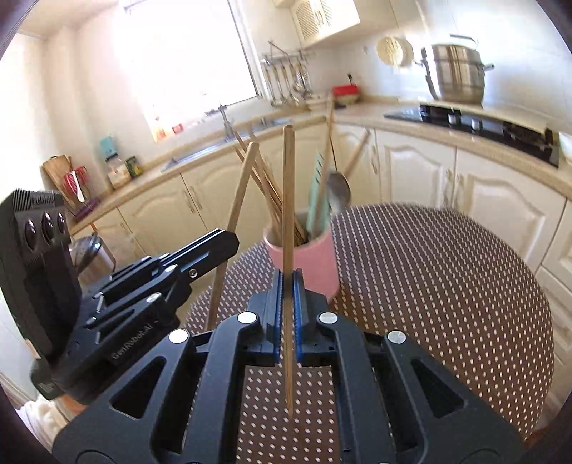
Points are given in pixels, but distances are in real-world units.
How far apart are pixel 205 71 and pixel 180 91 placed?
242 millimetres

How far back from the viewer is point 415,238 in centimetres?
33.5

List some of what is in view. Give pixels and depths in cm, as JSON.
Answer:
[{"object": "green utensil", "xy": [314, 192], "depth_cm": 25.4}, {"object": "spoon", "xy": [339, 189], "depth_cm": 21.3}]

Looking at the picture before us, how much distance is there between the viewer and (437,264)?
274 millimetres

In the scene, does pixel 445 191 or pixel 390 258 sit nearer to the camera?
pixel 390 258

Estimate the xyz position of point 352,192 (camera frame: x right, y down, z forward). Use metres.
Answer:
(0.395, -0.163, 1.283)

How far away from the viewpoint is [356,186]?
3.956 ft

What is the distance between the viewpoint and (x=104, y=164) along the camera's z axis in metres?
1.142

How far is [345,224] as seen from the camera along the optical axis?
421 millimetres

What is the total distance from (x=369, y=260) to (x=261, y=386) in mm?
240

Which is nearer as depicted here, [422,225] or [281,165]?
[422,225]

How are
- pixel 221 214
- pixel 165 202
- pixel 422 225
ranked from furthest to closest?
pixel 221 214, pixel 165 202, pixel 422 225

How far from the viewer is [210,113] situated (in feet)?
4.637

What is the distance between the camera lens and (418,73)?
3.086 feet

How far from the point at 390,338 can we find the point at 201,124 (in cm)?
169.1

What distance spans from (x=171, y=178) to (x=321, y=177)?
3.308 ft

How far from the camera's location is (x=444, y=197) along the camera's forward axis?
2.092 ft

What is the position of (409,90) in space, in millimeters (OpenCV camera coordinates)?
(795, -841, 1081)
